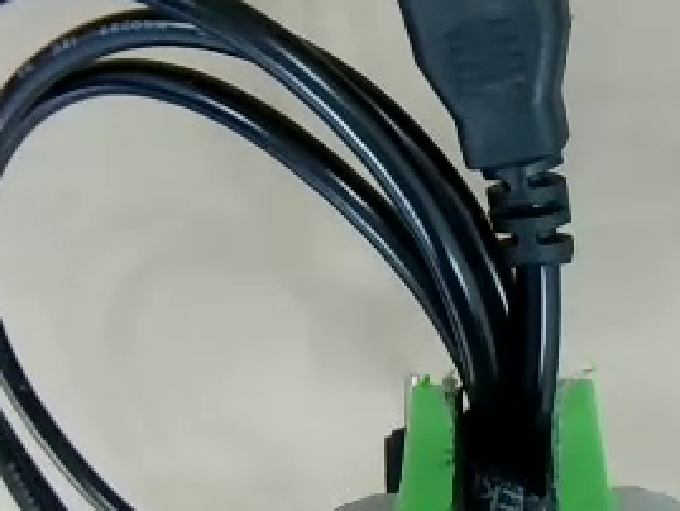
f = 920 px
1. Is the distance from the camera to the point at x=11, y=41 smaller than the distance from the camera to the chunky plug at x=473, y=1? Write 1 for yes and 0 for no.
0
